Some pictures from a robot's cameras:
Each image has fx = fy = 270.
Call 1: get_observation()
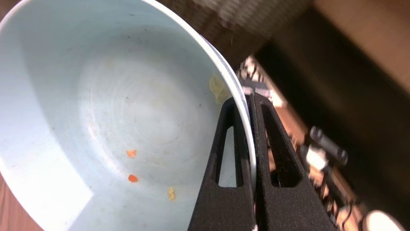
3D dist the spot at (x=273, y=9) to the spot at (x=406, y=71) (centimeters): 34.0
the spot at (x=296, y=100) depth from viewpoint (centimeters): 78.0
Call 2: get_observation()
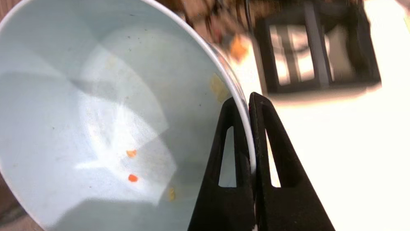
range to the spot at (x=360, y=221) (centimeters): 26.8
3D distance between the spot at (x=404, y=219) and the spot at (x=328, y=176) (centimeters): 10.7
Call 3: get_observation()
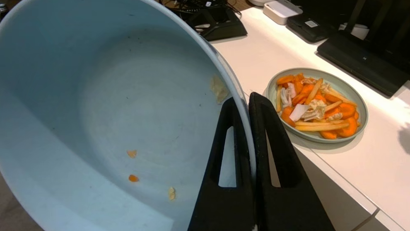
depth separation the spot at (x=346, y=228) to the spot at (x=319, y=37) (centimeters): 22.9
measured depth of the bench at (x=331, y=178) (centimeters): 42.9
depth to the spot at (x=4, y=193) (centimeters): 82.7
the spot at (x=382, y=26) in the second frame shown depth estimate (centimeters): 35.2
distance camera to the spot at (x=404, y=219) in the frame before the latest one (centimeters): 28.1
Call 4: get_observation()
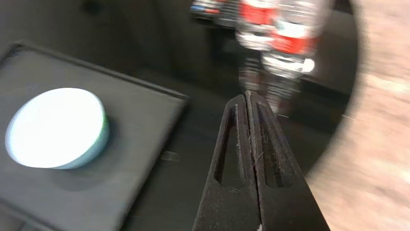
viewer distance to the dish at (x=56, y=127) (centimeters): 41.3
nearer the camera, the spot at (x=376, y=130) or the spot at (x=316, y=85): spot at (x=316, y=85)
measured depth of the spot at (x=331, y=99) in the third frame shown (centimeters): 51.0
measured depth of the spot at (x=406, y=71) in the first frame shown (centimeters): 54.2
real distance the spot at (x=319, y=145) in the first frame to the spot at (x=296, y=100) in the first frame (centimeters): 25.4
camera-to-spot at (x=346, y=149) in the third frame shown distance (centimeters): 46.8
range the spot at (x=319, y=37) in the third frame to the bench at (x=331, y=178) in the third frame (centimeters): 40.9
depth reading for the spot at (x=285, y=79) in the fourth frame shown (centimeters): 44.4
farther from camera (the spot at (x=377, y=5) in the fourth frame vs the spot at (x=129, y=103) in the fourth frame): spot at (x=377, y=5) in the fourth frame
